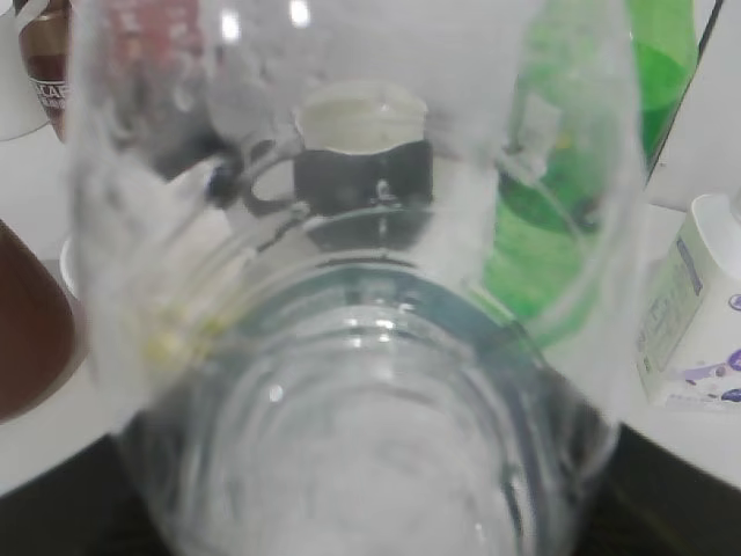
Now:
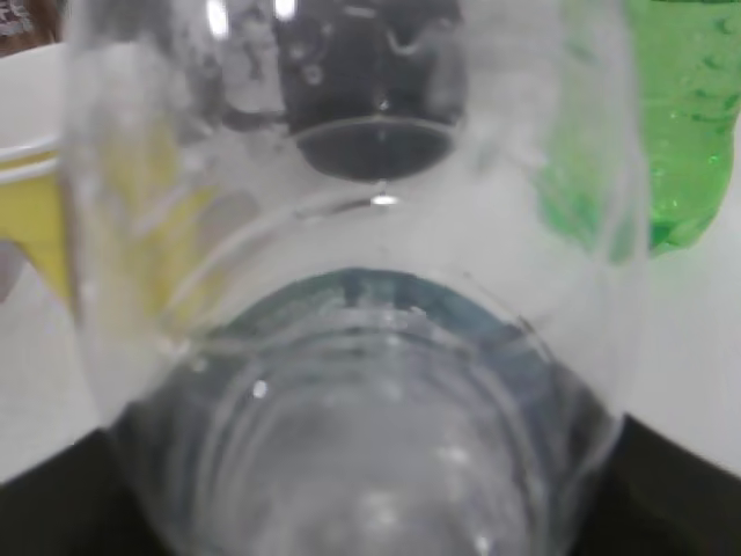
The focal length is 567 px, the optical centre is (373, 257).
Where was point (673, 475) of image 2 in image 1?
on the gripper
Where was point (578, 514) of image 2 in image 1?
on the gripper
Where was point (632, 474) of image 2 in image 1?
on the gripper
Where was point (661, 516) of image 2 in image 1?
on the gripper
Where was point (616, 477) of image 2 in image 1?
on the gripper
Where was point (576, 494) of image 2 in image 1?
on the gripper
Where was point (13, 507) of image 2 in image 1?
on the gripper
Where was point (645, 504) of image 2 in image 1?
on the gripper
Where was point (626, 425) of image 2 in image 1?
on the gripper
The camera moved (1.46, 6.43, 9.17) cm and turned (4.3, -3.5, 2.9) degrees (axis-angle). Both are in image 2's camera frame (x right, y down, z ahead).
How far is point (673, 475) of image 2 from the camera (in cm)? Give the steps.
Match in image 1: it moves with the camera, so can't triangulate
Depth by eye ≈ 7.0 cm
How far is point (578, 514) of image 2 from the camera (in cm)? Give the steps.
Match in image 1: it moves with the camera, so can't triangulate
Depth by eye ≈ 7.7 cm
